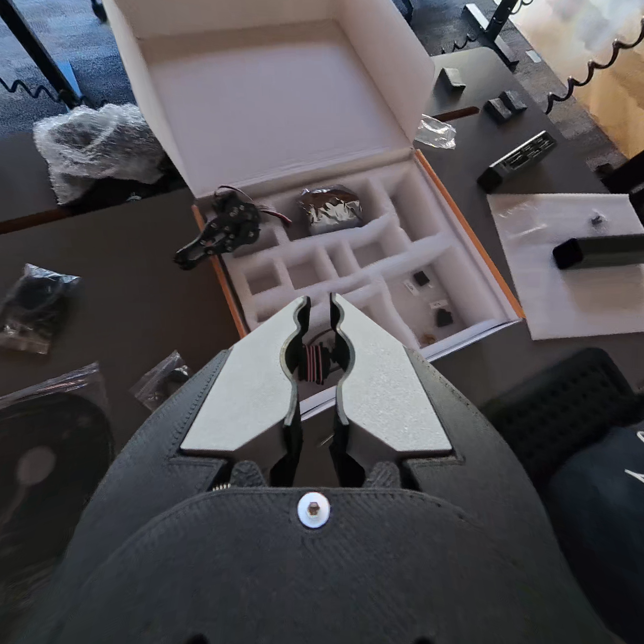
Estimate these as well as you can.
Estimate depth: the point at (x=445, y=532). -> About 1.9 inches.
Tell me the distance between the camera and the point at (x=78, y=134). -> About 14.3 inches.
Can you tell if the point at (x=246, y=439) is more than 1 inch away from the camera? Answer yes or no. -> Yes.
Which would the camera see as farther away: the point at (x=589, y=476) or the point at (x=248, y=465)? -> The point at (x=589, y=476).
